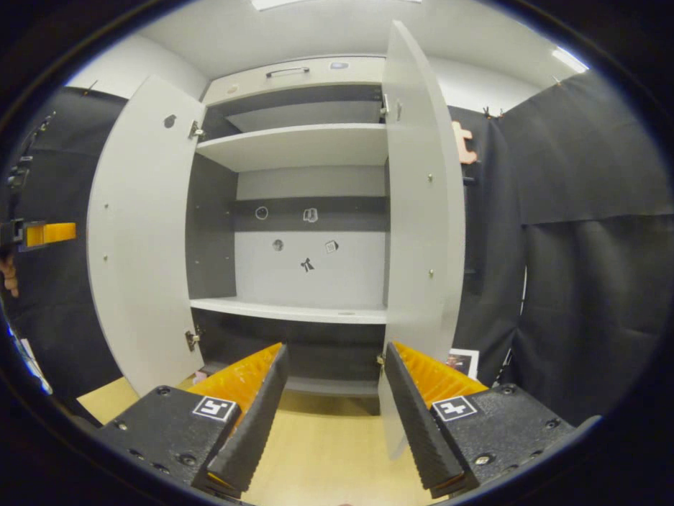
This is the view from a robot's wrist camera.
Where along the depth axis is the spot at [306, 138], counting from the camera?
Close to 45.0 centimetres.
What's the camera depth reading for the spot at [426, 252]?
That's 21.9 centimetres.
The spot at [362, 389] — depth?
50.4 centimetres, roughly.
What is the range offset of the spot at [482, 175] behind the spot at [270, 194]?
Just about 16.9 centimetres.
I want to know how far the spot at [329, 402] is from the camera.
I'd say 56.9 centimetres.
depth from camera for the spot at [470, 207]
That's 90.1 centimetres.
